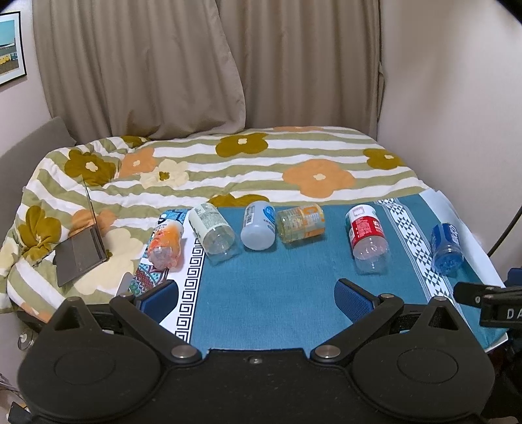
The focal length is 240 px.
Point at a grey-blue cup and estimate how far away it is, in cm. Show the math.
Location: (258, 225)
Edge pixels: (255, 250), (263, 201)
Size in the image = √((263 − 255)² + (250 − 201)²) = 50 px
Actual size ≈ 9.2 cm
Distance = focal length × actual size / size in the image = 240 × 9.2 / 50 = 44.2 cm
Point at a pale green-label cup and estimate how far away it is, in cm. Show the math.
Location: (214, 232)
Edge pixels: (199, 204), (228, 258)
Size in the image = √((228 − 199)² + (258 − 204)²) = 61 px
Actual size ≈ 11.4 cm
Distance = focal length × actual size / size in the image = 240 × 11.4 / 61 = 44.9 cm
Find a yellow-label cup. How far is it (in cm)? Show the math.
Location: (302, 223)
Edge pixels: (297, 207), (304, 239)
Size in the image = √((304 − 297)² + (239 − 207)²) = 33 px
Actual size ≈ 6.0 cm
Distance = focal length × actual size / size in the image = 240 × 6.0 / 33 = 43.6 cm
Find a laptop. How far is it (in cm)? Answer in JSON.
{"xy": [82, 251], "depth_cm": 70.9}
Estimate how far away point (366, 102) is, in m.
1.344
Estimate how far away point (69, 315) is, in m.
0.072
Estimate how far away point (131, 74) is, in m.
1.135
